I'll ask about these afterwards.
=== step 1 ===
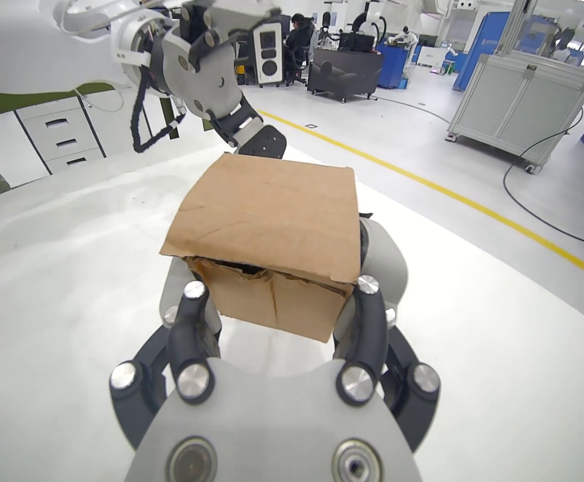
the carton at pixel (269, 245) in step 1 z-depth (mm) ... 84
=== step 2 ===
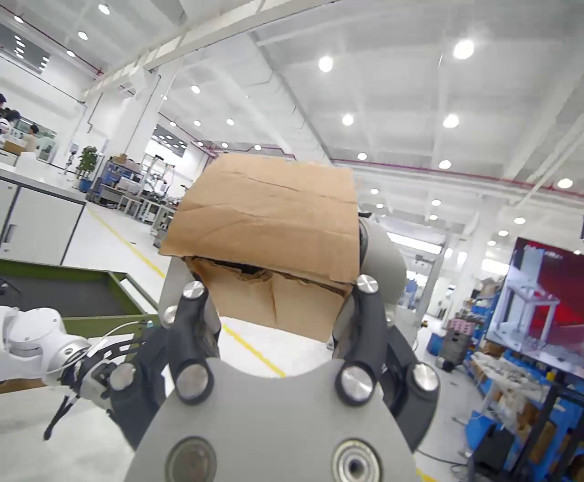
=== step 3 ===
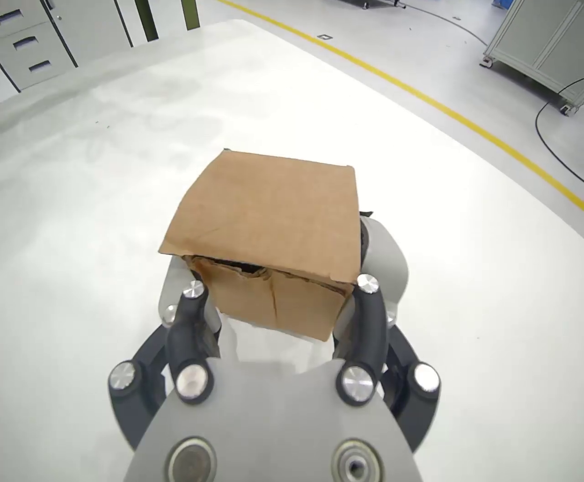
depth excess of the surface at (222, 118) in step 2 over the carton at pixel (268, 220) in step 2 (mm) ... 5864
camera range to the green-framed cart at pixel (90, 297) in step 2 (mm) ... 646
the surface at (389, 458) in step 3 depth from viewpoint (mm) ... 45
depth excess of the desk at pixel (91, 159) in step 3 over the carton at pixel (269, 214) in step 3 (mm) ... 150
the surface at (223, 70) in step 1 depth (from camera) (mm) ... 186
